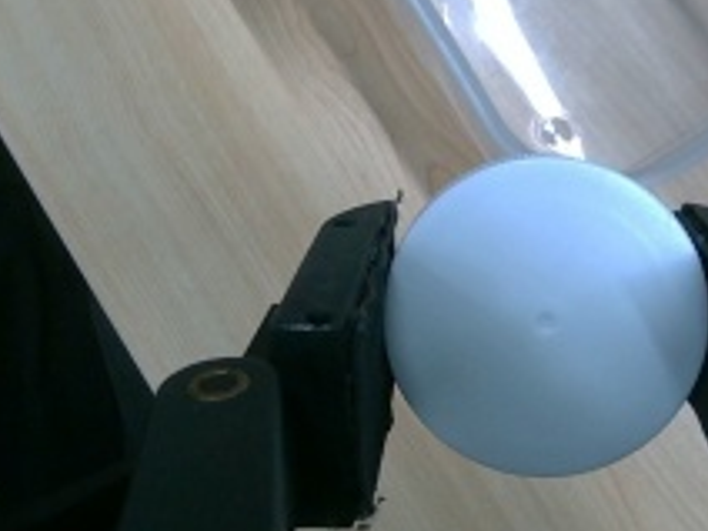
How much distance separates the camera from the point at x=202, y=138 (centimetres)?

29 centimetres.

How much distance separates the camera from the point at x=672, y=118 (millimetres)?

The point at x=672, y=118 sits about 260 millimetres away.

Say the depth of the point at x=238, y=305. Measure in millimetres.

285 millimetres from the camera.

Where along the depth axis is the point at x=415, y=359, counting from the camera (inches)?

The point at x=415, y=359 sits about 3 inches away.

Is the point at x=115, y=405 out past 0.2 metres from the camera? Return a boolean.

true

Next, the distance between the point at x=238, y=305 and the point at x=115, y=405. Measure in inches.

5 inches or so.

